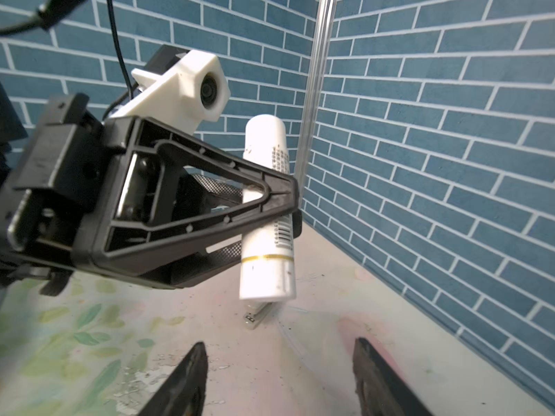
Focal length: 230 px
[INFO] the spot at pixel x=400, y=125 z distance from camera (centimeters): 54
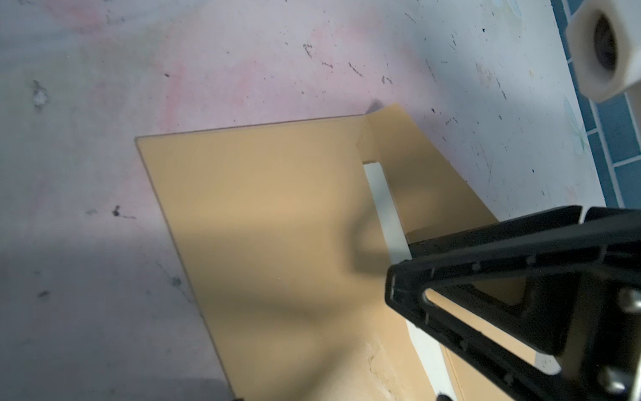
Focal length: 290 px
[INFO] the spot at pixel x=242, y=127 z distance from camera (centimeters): 13
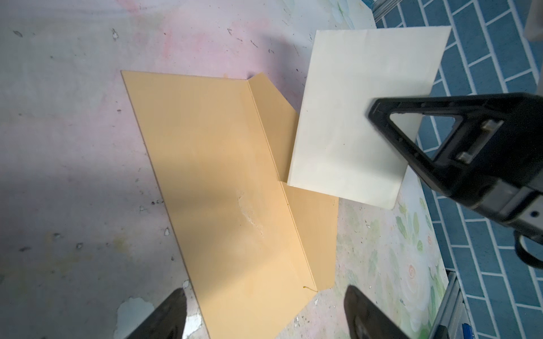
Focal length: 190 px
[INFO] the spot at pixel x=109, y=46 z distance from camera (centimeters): 13
